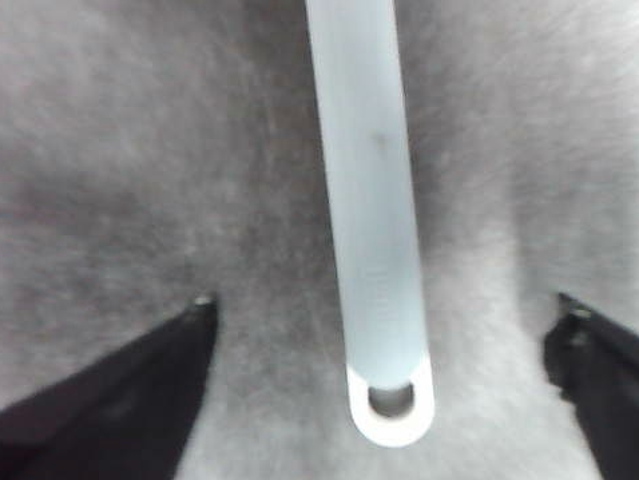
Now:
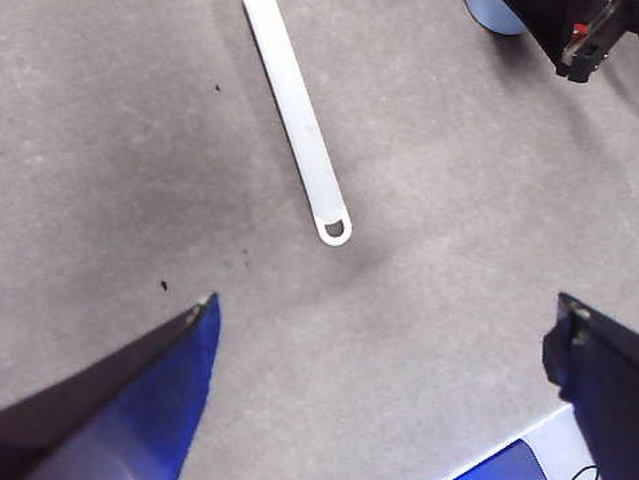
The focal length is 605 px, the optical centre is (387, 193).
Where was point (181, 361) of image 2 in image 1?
on the gripper
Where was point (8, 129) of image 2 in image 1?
out of view
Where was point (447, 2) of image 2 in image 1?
out of view
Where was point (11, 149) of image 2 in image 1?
out of view
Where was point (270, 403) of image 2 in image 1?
out of view
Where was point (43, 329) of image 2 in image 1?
out of view
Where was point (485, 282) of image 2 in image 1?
out of view
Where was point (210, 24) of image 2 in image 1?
out of view
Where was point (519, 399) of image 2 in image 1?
out of view
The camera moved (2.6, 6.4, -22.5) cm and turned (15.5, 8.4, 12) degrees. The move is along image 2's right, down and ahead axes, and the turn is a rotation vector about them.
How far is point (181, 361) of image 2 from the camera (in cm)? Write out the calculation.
In image 1: it moves with the camera, so can't triangulate
Depth: about 10.6 cm
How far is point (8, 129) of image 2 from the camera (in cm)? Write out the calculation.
In image 1: out of view, so can't triangulate
Depth: about 32.8 cm
